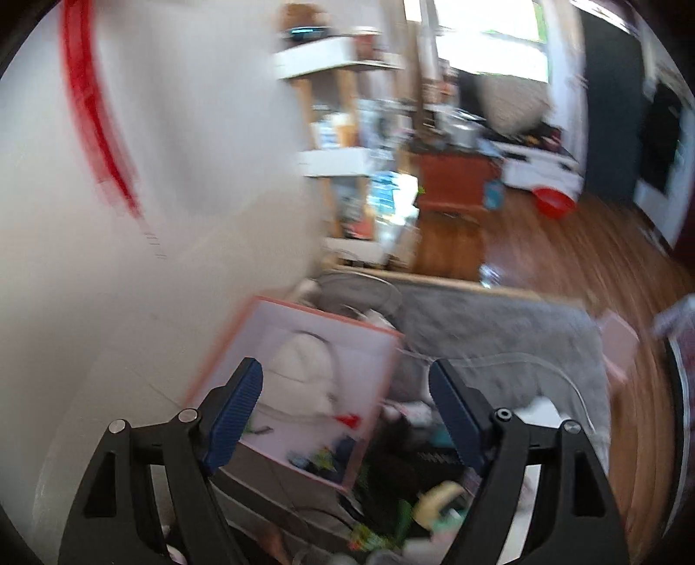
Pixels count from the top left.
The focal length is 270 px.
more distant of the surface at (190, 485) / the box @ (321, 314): The box @ (321, 314)
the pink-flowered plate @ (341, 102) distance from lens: Not in frame
